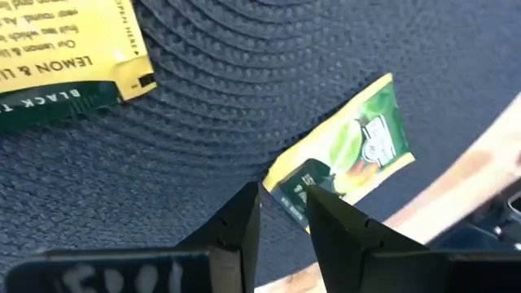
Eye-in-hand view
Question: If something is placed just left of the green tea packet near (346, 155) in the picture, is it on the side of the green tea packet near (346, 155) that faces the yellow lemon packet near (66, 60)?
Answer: yes

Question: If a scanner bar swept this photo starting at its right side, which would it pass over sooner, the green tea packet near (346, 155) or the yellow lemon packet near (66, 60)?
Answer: the green tea packet

